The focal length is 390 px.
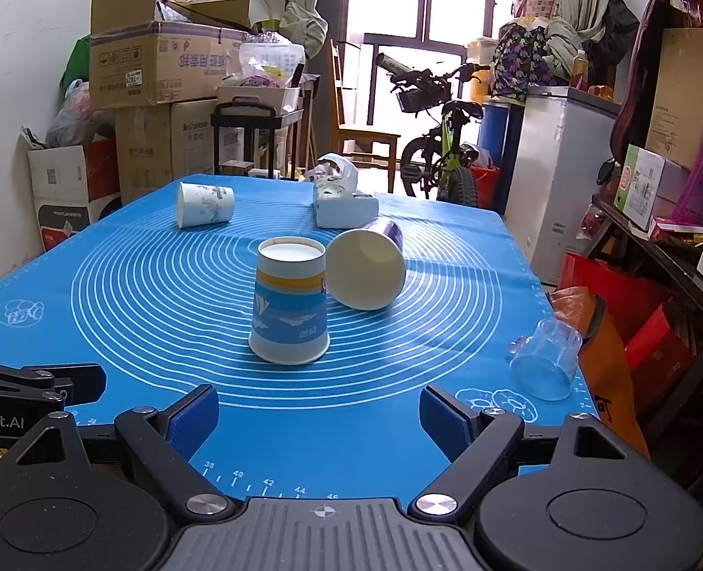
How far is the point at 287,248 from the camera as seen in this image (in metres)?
0.29

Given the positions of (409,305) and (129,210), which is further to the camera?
(129,210)

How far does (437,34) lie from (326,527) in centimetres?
332.2

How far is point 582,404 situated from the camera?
0.28 metres

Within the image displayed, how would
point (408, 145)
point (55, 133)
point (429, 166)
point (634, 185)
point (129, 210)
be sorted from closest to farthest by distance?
1. point (129, 210)
2. point (634, 185)
3. point (55, 133)
4. point (429, 166)
5. point (408, 145)

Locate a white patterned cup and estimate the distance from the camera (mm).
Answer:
[204, 204], 511 mm

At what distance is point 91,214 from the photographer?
1.01m

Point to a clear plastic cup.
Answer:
(545, 366)

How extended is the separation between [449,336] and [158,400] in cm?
25.6

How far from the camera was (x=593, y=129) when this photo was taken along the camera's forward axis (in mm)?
1168

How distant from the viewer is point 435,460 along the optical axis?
0.752 ft

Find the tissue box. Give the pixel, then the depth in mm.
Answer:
[344,202], 546 mm

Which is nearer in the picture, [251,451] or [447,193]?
[251,451]

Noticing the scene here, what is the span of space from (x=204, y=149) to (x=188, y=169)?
8.3 centimetres

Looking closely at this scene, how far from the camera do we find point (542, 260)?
148.2 centimetres

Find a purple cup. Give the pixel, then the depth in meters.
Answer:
(367, 269), 0.363 meters

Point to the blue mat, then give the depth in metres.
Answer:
[143, 290], 0.373 metres

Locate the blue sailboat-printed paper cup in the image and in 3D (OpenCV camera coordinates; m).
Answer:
(289,308), at (-0.045, 0.017, 0.281)

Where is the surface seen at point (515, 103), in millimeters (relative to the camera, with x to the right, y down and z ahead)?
(860, -944, 1740)

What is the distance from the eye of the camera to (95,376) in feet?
0.48

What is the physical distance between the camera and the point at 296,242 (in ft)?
0.98

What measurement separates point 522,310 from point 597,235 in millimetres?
947

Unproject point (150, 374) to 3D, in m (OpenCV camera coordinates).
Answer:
(-0.155, 0.068, 0.268)
